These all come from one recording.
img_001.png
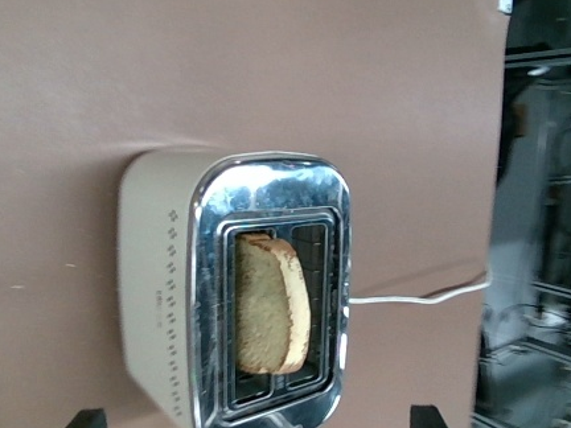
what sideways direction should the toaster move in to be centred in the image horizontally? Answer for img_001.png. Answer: right
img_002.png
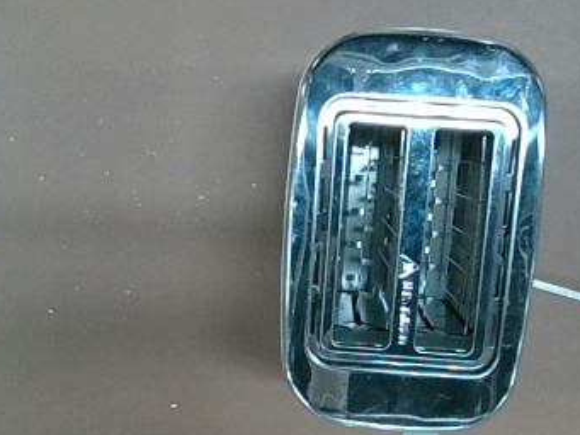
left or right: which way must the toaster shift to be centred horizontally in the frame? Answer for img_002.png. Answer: left
